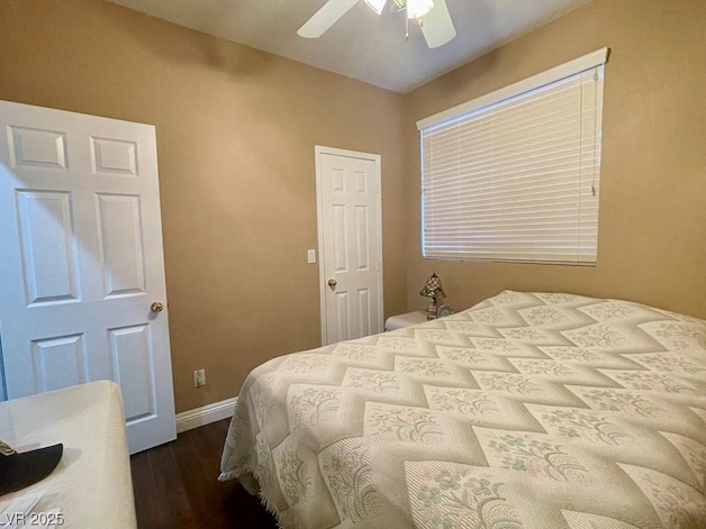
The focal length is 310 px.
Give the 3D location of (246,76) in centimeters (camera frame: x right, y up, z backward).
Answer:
(-79, 140, -233)

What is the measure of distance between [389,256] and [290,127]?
1.52 m

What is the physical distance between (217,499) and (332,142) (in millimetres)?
2613

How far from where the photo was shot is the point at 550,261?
2.22m

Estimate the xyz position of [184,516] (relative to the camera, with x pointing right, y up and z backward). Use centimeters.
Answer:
(-80, -120, -148)

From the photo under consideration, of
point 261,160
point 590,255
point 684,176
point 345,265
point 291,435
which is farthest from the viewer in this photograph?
point 345,265

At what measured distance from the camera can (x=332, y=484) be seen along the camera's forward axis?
0.91 metres

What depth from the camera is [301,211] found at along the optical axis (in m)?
2.63

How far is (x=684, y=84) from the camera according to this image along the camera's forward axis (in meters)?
1.64

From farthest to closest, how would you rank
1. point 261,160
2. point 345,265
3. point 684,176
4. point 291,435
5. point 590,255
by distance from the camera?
1. point 345,265
2. point 261,160
3. point 590,255
4. point 684,176
5. point 291,435

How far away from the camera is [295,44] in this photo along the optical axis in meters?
2.31

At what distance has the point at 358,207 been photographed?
9.69 ft

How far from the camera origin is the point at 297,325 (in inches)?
105

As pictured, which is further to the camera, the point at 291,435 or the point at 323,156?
the point at 323,156

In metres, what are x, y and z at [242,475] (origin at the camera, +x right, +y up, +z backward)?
(-0.52, -1.00, -1.47)

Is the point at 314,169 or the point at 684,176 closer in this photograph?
the point at 684,176

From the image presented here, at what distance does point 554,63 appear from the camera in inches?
83.4

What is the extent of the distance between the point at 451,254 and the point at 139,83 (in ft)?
8.66

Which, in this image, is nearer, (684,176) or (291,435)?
(291,435)

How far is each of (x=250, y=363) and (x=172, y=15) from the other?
243 cm

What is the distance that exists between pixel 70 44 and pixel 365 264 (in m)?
2.48

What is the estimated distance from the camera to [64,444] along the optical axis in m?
0.75

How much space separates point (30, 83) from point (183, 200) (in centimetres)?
91
